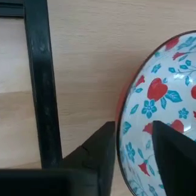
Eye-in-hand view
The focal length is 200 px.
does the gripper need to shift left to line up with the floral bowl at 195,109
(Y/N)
N
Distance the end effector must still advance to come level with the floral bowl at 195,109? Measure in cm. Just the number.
4.6
